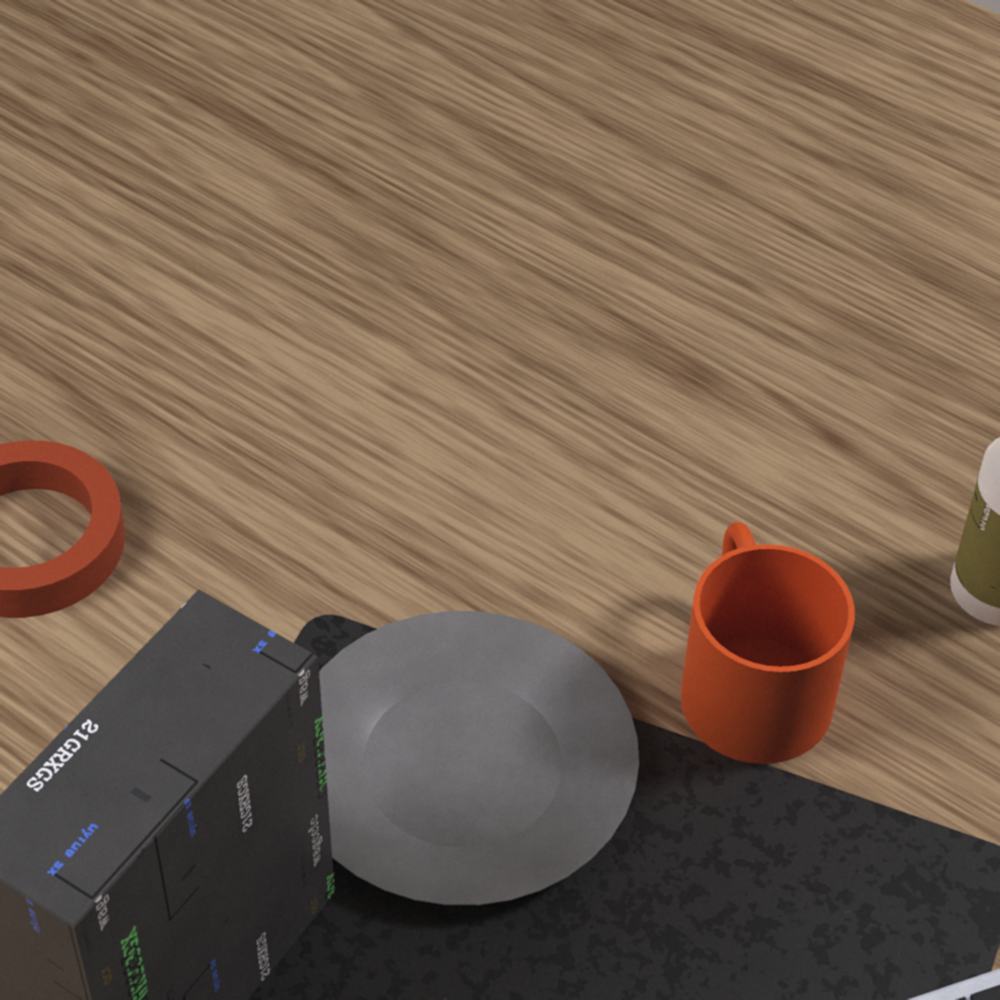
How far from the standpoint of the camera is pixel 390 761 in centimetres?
115.2

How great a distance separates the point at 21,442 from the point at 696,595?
0.397 meters

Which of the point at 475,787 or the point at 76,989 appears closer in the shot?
the point at 76,989

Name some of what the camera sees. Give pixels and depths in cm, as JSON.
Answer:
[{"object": "mug", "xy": [767, 628], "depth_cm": 120.0}]

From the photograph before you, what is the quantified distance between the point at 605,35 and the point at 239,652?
28.57 inches

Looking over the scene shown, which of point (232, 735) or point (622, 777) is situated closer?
point (232, 735)

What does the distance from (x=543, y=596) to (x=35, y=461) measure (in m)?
0.292

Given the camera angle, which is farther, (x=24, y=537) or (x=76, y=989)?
(x=24, y=537)

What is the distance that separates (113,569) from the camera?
4.051 ft

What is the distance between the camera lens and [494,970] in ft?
3.546

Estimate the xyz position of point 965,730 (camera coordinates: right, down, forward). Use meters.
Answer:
(0.243, 0.120, 1.178)

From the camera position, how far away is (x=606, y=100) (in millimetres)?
1502

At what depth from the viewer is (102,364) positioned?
133.6 cm

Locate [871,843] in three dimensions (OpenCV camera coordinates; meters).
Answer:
(0.186, 0.172, 1.131)

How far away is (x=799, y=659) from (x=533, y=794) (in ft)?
0.546

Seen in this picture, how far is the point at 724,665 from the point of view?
111.2cm

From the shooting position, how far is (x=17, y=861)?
0.889m

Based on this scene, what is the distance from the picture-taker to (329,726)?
1157mm
